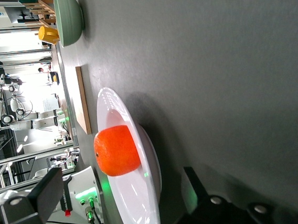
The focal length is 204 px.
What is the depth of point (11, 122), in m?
2.416
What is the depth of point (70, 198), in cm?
75.9
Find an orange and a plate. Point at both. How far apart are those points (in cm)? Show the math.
Orange: at (115, 150), depth ~ 25.4 cm
Plate: at (132, 193), depth ~ 30.5 cm
Gap across the image ~ 8.0 cm
Depth gap = 30.5 - 25.4 = 5.1 cm
Straight-line distance = sqrt(gap across the image**2 + depth gap**2) = sqrt(8.0**2 + 5.1**2) = 9.5 cm
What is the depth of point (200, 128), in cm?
15.8
